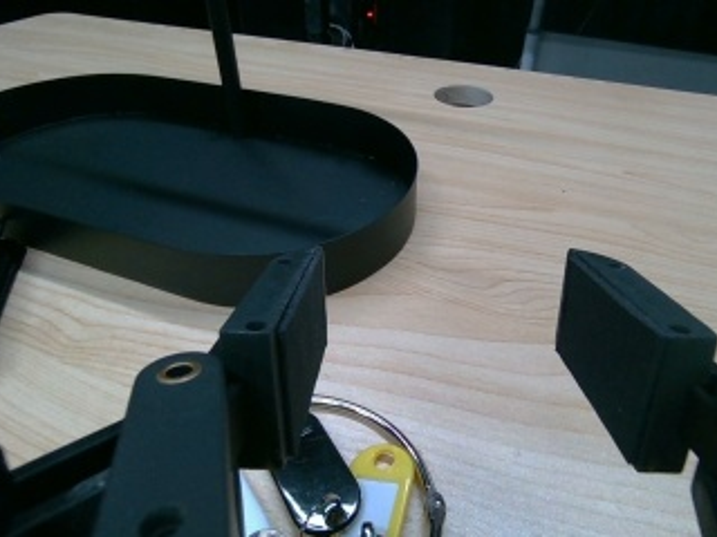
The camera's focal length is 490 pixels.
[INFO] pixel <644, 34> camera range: 137.3 cm
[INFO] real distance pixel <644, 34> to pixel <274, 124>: 150.6 cm
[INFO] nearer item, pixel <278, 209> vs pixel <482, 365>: pixel <482, 365>
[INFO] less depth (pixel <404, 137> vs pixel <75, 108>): pixel <404, 137>
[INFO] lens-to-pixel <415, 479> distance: 15.2 cm
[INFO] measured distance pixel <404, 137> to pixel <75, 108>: 25.7 cm
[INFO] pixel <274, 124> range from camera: 33.5 cm
